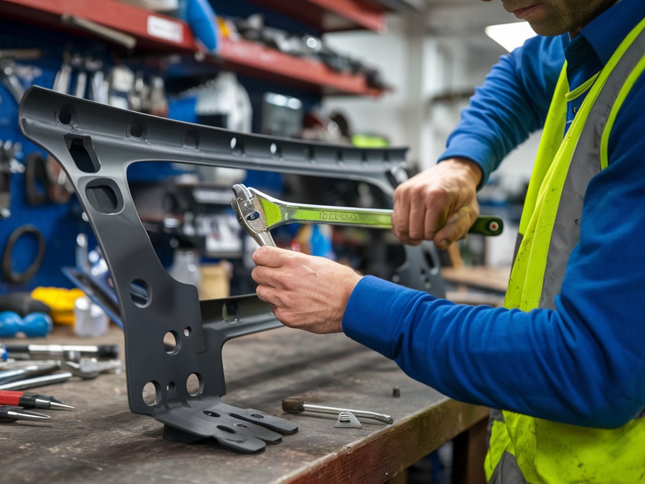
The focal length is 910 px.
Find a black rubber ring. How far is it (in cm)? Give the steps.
Pixel: (11, 248)
Edges: (12, 281), (33, 225)
Apparent span = sqrt((33 - 12)^2 + (281 - 225)^2) = 60 px
Actual span: about 10.6 cm
Distance from the camera = focal length * actual span / apparent span = 910 * 10.6 / 60 = 160.8 cm
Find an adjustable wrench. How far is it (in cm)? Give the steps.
Pixel: (287, 212)
Edges: (233, 207), (501, 225)
Apparent span = sqrt((501 - 233)^2 + (225 - 207)^2) = 269 px
Actual span: about 30.2 cm
Distance from the camera = focal length * actual span / apparent span = 910 * 30.2 / 269 = 102.2 cm
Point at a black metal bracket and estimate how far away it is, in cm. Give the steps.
Pixel: (141, 267)
Edges: (113, 108), (279, 439)
Apparent span = sqrt((279 - 113)^2 + (439 - 108)^2) = 370 px
Actual span: about 38.5 cm
Distance from the camera = focal length * actual span / apparent span = 910 * 38.5 / 370 = 94.7 cm
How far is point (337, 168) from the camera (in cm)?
132.4
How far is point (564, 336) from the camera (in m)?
0.771
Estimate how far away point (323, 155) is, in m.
1.302
